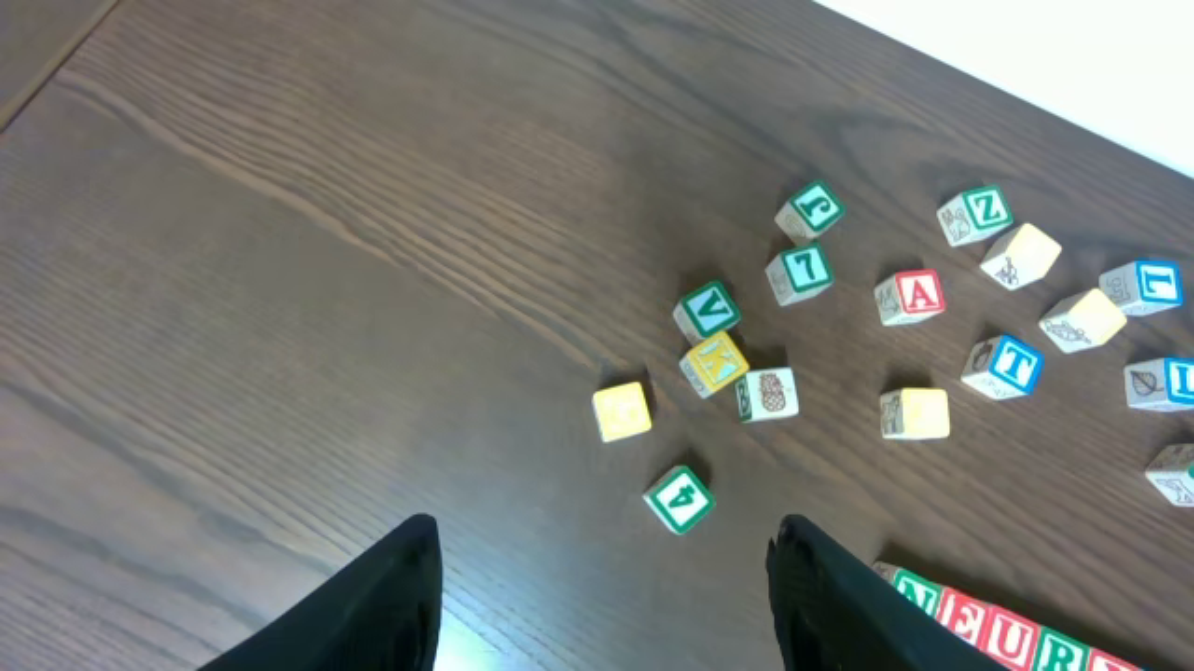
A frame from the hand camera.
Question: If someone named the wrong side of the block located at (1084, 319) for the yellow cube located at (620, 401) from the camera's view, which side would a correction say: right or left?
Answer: left

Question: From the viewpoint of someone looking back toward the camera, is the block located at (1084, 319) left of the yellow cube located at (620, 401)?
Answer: yes

